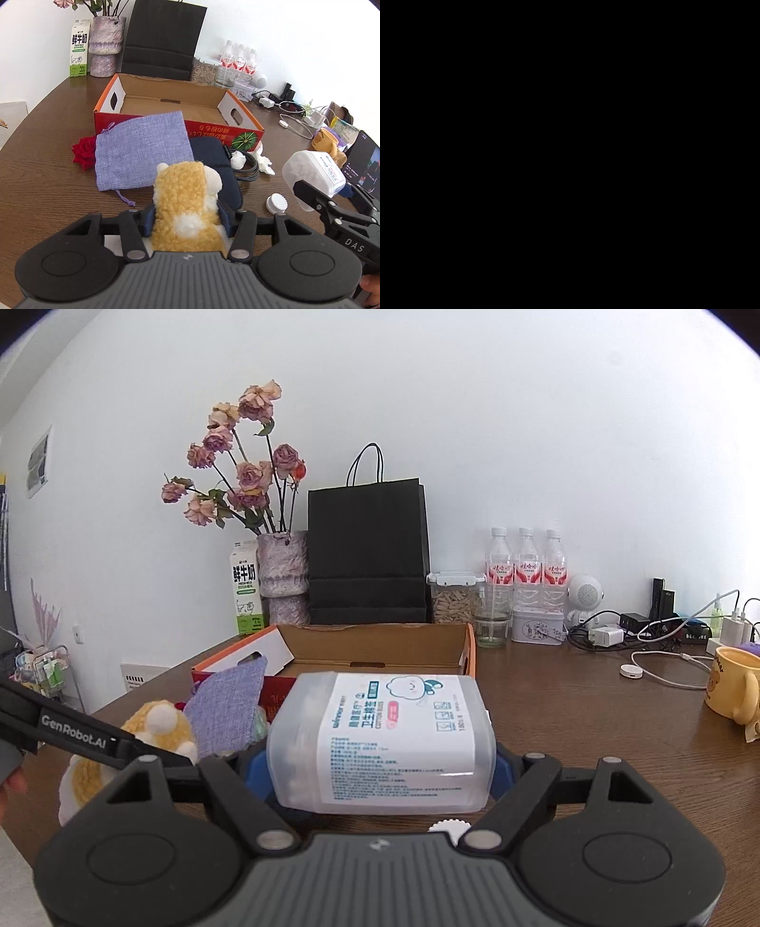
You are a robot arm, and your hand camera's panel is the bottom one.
- Which is nearest the camera out of the surface at (388, 417) and the surface at (87, 741)?
- the surface at (87, 741)
- How far from the surface at (240, 534) is the surface at (604, 407)? A rough figure will do.
- 102 cm
- For this photo, is the surface at (440, 767) or the surface at (240, 534) closer to the camera?
- the surface at (440, 767)
- Can you see whether the surface at (569, 634) or the surface at (660, 781) is farther from the camera?
- the surface at (569, 634)
